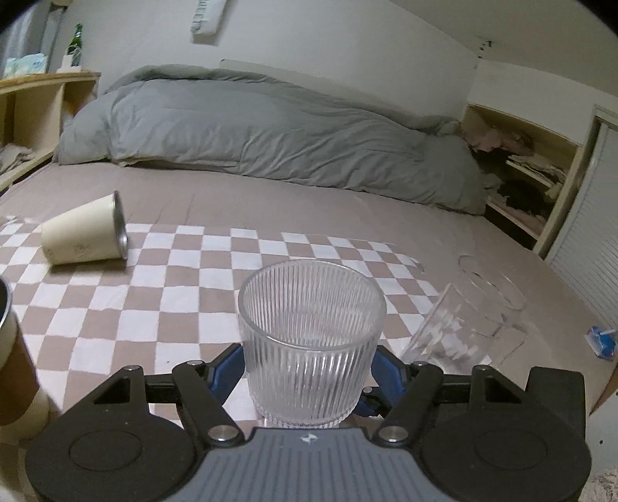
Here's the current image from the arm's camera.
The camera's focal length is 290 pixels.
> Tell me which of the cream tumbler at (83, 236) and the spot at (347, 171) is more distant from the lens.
spot at (347, 171)
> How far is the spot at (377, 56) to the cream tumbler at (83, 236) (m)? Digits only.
1.478
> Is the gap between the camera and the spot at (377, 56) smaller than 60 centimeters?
nope
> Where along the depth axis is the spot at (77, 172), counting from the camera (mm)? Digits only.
603
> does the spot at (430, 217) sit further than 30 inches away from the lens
yep
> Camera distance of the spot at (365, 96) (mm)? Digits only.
1195
